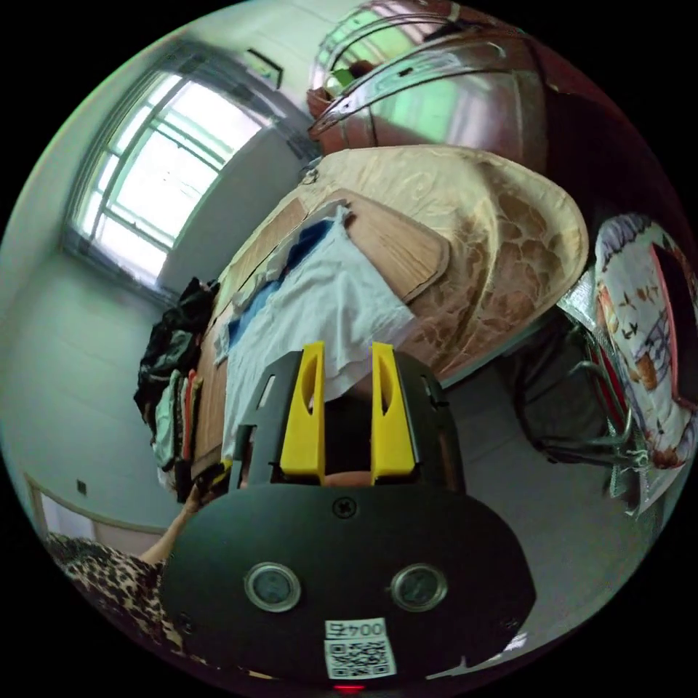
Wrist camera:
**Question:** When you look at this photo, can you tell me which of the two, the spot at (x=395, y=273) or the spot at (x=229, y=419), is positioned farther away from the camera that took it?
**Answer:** That's the spot at (x=229, y=419).

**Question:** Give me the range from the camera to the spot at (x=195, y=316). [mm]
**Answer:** The camera is 1139 millimetres from the spot at (x=195, y=316).

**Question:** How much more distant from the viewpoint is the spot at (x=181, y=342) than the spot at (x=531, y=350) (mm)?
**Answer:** It's 428 millimetres farther away.

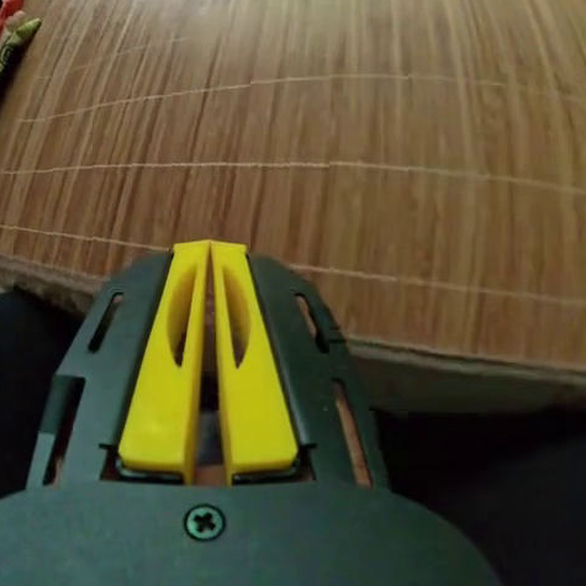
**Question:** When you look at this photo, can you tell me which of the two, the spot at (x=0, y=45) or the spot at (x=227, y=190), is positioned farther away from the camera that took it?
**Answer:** That's the spot at (x=0, y=45).

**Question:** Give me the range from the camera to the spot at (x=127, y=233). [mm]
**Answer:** The camera is 251 millimetres from the spot at (x=127, y=233).

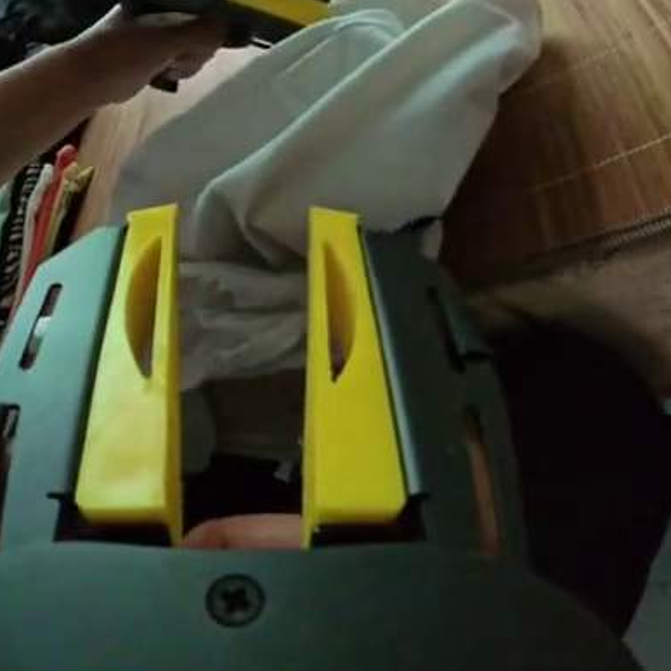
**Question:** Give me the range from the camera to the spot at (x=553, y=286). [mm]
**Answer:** The camera is 237 millimetres from the spot at (x=553, y=286).

